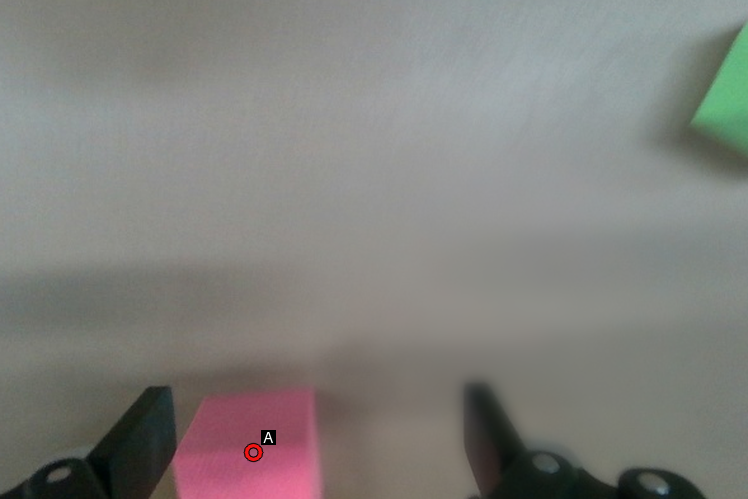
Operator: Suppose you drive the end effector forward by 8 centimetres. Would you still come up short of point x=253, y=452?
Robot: nope
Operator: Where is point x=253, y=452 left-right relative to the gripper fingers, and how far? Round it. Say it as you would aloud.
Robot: three centimetres to the left
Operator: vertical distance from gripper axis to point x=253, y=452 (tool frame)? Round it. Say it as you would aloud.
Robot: five centimetres down
